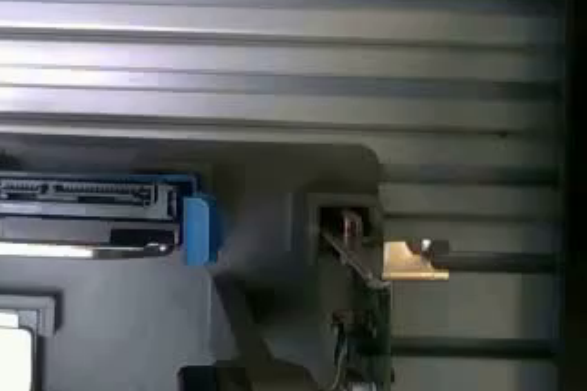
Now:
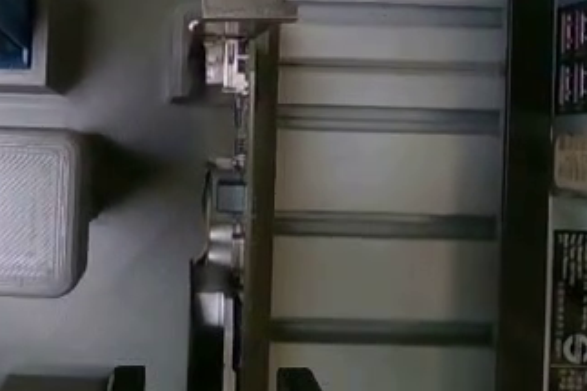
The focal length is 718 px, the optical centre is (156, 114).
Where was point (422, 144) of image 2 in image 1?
[491, 281]
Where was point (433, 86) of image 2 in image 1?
[500, 234]
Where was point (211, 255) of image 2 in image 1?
out of view
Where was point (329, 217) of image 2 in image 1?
[417, 340]
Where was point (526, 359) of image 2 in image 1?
out of view
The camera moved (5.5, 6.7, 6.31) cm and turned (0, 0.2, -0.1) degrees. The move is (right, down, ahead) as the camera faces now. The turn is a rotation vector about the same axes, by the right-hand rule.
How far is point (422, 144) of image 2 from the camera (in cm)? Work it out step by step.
Match in image 1: (491, 281)
Lens distortion: small
With the camera's turn undone = (491, 281) rotated by (0, -0.2, 0.1) degrees = (488, 281)
Parallax in y = 281 - 144 = 137 px
Pixels from centre = 281 - 114 = 167 px
Depth = (focal length * move down - pixels from centre * move ahead) / parallax = (718 * 6.7 - 167 * 6.31) / 137 = (4810.6 - 1053.77) / 137 = 3756.83 / 137 = 27.4 cm
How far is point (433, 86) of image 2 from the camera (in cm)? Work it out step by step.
Match in image 1: (500, 234)
Lens distortion: small
With the camera's turn undone = (500, 234) rotated by (0, -0.2, 0.1) degrees = (497, 234)
Parallax in y = 234 - 86 = 148 px
Pixels from centre = 234 - 114 = 120 px
Depth = (focal length * move down - pixels from centre * move ahead) / parallax = (718 * 6.7 - 120 * 6.31) / 148 = (4810.6 - 757.2) / 148 = 4053.4 / 148 = 27.4 cm
